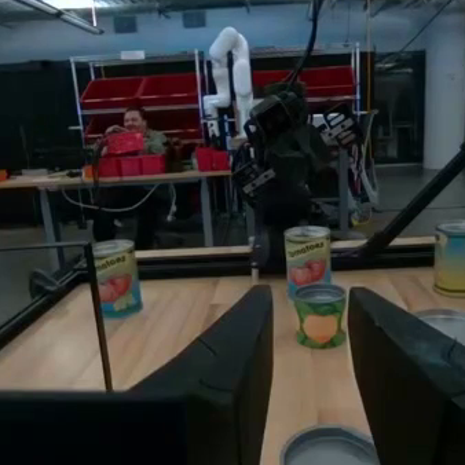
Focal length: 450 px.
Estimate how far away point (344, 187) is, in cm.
327.8
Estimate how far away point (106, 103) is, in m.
3.55
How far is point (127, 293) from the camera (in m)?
0.63
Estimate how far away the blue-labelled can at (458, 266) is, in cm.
65.7
